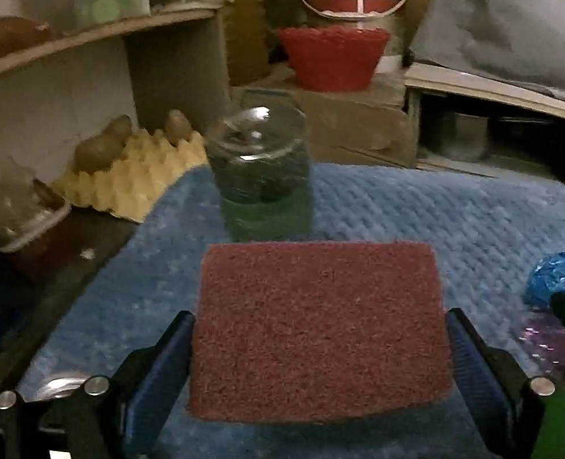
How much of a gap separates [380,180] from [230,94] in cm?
44.4

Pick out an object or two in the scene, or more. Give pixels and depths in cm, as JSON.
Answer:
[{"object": "blanket", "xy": [490, 224], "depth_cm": 28.5}]

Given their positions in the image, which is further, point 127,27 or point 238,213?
point 127,27

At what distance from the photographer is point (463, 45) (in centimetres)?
69.5

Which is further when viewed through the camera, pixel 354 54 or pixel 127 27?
pixel 354 54

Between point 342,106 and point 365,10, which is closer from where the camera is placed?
point 342,106

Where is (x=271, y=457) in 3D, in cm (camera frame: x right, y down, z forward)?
(-0.9, 12.0, 15.8)

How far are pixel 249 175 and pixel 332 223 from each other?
0.493 feet

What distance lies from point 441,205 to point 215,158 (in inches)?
9.07

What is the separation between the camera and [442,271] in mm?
254

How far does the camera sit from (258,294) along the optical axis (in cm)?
11.6

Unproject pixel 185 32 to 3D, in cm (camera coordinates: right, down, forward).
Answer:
(-20.4, -39.0, 61.1)

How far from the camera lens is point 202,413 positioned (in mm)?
99

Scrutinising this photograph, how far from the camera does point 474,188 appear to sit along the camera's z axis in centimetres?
32.7

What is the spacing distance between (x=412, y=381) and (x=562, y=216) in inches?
12.30

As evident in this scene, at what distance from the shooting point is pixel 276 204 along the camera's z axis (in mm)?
187

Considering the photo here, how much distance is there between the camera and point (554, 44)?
0.507 m

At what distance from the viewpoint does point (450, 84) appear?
23.47 inches
